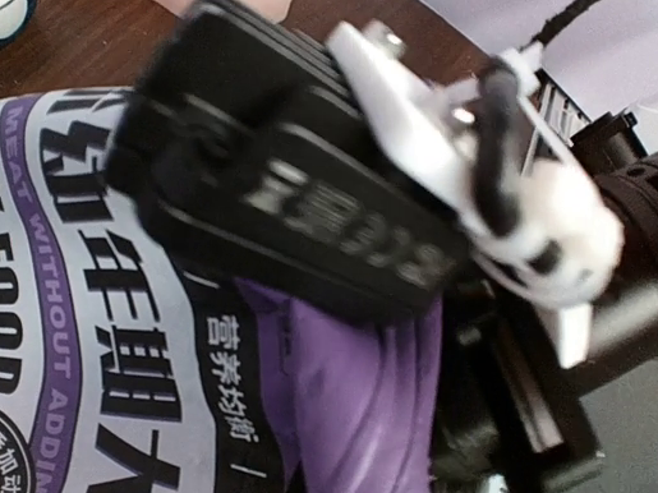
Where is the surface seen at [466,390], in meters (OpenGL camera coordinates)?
(0.028, -0.029, -0.080)

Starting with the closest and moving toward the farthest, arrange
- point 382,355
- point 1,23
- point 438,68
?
point 382,355, point 1,23, point 438,68

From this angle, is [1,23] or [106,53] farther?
[106,53]

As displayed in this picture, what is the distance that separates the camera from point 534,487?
6.9 centimetres

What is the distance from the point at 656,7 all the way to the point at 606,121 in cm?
26.0

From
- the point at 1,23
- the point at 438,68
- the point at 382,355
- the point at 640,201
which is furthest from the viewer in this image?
the point at 438,68

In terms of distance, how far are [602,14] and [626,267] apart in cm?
56.6

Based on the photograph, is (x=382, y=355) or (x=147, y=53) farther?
(x=147, y=53)

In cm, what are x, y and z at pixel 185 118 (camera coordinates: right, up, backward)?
(-1.4, 1.3, -4.1)

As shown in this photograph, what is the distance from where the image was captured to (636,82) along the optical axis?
0.492m

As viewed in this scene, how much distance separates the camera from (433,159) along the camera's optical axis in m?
0.041

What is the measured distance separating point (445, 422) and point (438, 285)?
3.8 centimetres

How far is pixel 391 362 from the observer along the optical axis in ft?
0.235

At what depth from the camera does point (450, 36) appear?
1.647 feet

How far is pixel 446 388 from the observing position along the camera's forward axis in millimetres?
82

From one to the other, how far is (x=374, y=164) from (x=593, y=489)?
0.496 meters

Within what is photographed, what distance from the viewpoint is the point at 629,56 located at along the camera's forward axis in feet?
1.538

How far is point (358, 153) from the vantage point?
0.043 metres

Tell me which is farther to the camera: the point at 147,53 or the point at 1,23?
the point at 147,53

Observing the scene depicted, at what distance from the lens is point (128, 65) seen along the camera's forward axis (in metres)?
0.318

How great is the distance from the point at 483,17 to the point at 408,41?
0.581 feet

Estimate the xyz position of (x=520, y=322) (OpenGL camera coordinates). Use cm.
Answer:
(4.1, -1.6, -8.5)
